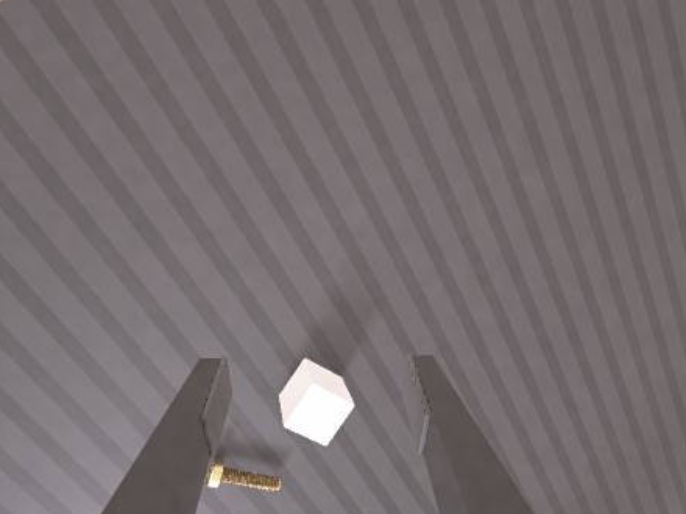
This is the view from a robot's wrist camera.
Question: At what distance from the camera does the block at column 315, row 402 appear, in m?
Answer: 0.199 m.

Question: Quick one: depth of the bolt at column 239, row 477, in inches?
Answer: 8.6 in.

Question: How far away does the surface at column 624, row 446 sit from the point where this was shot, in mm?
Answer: 324 mm.

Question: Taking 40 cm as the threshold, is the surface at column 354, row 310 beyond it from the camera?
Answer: No.

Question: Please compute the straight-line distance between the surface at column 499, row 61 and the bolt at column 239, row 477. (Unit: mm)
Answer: 303 mm.

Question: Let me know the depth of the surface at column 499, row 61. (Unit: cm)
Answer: 21.6 cm.

